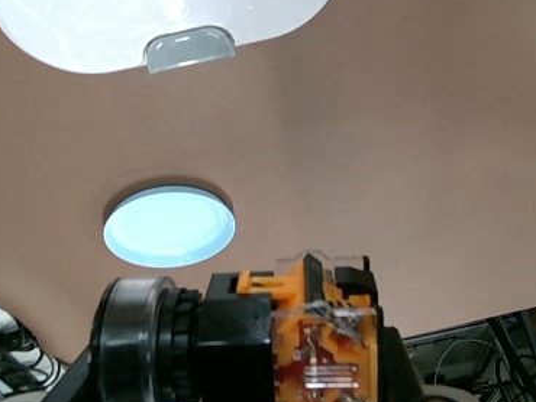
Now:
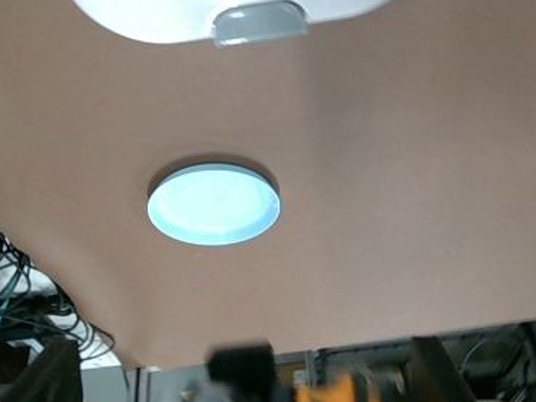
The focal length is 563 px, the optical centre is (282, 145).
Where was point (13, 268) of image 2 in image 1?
out of view
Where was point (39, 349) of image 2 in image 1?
[4, 388]
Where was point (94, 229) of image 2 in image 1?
[52, 260]
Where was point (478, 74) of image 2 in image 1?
[413, 83]
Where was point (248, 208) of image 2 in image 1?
[204, 228]
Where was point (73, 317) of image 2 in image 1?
[36, 352]
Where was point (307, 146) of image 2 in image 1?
[257, 163]
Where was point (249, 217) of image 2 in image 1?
[206, 237]
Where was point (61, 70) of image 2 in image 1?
[6, 104]
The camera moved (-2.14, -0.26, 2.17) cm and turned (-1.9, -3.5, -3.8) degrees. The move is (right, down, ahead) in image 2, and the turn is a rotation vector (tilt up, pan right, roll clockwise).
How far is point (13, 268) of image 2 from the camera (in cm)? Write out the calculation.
In image 1: out of view, so can't triangulate
Estimated depth ≈ 89.3 cm
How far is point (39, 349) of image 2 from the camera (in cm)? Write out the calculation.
In image 1: (4, 388)
Lens distortion: small
Without the rotation = (4, 388) rotated by (1.9, 3.5, 3.8) degrees = (35, 343)
Parallax in y = 343 - 349 = -6 px, too small to triangulate
Estimated depth ≈ 107.2 cm
